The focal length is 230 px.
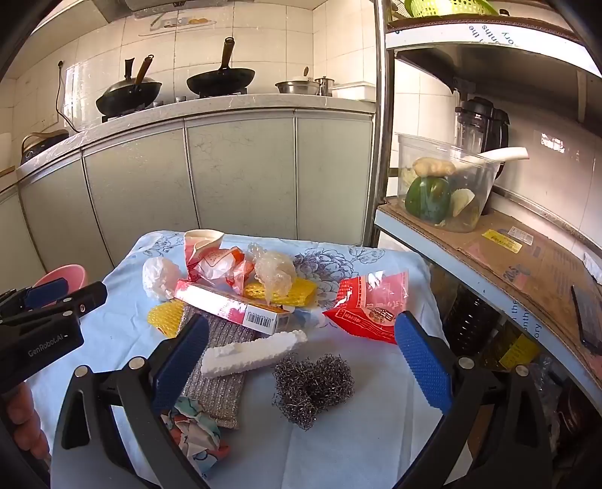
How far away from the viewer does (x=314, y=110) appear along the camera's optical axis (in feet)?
2.553

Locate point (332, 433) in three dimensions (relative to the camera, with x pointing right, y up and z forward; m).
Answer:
(0.026, -0.154, 0.146)

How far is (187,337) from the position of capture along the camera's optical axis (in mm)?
84

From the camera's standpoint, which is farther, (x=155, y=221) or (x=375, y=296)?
(x=155, y=221)

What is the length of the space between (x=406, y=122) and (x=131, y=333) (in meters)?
1.020

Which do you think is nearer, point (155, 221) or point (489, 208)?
point (489, 208)

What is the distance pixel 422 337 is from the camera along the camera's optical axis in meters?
0.082

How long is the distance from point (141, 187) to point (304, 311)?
715 millimetres

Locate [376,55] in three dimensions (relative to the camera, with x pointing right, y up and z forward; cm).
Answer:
(15.5, 39.6, 33.6)

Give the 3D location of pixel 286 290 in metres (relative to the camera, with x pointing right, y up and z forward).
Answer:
(-0.016, -0.046, 0.250)

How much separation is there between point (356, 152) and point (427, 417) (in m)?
1.003

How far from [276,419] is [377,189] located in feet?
1.506

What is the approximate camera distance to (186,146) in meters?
0.650

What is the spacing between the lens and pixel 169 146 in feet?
2.039

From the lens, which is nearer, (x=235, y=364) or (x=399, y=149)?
(x=235, y=364)

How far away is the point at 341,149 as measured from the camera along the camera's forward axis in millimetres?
911

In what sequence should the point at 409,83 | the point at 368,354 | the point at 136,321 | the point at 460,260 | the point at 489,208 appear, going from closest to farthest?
the point at 368,354
the point at 136,321
the point at 460,260
the point at 489,208
the point at 409,83

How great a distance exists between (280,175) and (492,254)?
748 mm

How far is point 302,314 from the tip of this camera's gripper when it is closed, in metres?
0.146

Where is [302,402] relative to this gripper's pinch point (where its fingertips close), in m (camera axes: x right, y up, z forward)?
(0.000, -0.075, 0.011)

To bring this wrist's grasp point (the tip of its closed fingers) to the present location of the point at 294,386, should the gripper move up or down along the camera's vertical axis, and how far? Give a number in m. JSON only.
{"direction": "down", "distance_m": 0.071}

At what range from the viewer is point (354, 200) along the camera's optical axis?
3.532ft

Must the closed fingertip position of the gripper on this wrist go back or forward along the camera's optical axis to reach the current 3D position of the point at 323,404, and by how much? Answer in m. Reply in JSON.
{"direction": "forward", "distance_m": 0.027}

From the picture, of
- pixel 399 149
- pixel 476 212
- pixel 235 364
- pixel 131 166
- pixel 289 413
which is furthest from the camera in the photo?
pixel 131 166

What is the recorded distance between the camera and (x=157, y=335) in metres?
0.226

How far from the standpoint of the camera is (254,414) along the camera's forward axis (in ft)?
0.528

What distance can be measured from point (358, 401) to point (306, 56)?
5.403 feet
